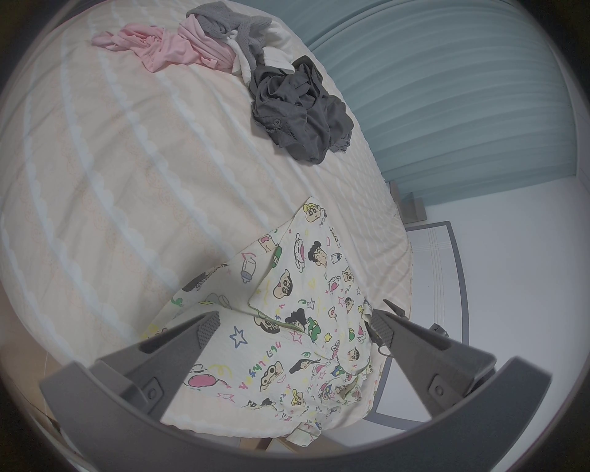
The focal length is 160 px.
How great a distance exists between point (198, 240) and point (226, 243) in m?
0.039

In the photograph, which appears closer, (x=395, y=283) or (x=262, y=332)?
(x=262, y=332)

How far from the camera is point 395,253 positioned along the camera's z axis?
71.1 centimetres

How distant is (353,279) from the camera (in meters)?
0.429

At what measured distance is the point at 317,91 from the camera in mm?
330

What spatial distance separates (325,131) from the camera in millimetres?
338

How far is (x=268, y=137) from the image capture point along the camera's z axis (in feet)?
0.944

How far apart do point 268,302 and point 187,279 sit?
0.121 m

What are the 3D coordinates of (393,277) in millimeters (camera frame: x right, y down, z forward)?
(451, 188, 639)

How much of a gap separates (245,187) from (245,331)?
205mm

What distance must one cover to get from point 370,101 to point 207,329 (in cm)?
152.5

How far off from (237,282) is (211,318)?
0.128m

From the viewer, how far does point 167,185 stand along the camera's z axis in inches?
6.12

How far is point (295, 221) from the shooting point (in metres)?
0.289

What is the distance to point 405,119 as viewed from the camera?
90.0 centimetres

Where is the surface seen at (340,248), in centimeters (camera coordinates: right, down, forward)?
(11.6, 3.0, 39.2)

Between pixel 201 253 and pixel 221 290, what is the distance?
5.3 centimetres

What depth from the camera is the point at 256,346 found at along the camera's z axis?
17.8cm

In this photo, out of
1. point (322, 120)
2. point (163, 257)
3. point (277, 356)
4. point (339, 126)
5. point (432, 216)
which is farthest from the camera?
point (432, 216)

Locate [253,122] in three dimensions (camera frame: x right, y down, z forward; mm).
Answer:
(-79, -222, 263)

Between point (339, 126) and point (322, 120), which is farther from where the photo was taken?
point (339, 126)

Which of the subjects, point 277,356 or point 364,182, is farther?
point 364,182

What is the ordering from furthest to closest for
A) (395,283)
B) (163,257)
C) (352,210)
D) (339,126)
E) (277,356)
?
(395,283)
(352,210)
(339,126)
(277,356)
(163,257)
